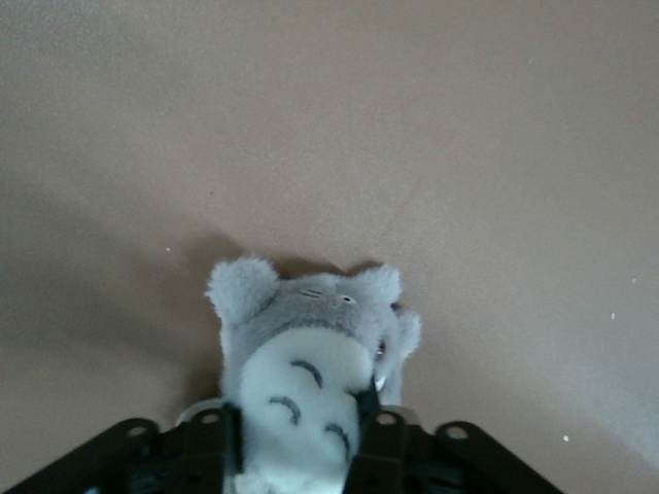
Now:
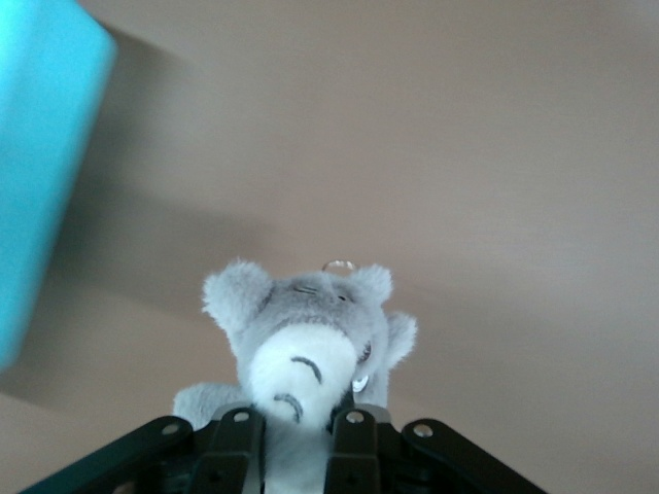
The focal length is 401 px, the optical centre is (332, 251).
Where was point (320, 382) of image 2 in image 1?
moved
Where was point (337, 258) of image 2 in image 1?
out of view
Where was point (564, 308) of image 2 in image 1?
[380, 200]
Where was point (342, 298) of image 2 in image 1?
moved
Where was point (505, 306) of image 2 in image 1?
[258, 159]
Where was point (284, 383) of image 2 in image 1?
moved
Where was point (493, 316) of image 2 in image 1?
[227, 175]
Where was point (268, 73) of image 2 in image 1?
out of view
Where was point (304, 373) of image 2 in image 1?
moved
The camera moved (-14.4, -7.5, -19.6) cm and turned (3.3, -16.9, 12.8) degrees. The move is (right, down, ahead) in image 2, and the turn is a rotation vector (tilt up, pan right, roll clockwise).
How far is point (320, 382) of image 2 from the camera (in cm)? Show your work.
Same point in image 1: it moved, so can't triangulate
Depth by eye ≈ 14.0 cm
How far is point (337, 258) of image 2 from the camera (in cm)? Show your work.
Same point in image 1: out of view, so can't triangulate
Depth by eye ≈ 34.7 cm
